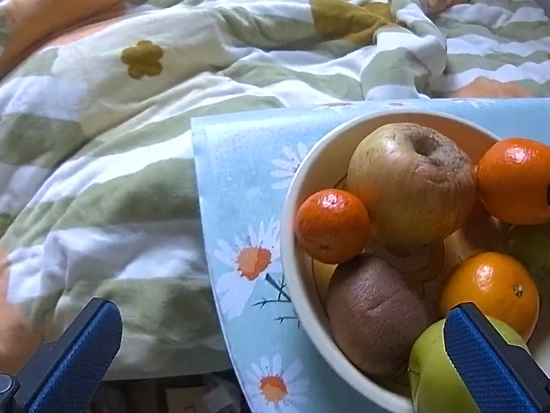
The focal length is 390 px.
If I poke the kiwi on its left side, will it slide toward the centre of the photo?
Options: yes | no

no

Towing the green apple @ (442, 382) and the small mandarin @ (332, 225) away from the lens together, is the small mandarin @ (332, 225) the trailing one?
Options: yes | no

no

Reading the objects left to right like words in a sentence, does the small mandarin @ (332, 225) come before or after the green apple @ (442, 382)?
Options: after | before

before

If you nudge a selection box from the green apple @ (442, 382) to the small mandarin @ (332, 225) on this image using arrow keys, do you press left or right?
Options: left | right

left

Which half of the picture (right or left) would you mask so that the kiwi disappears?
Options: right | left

right

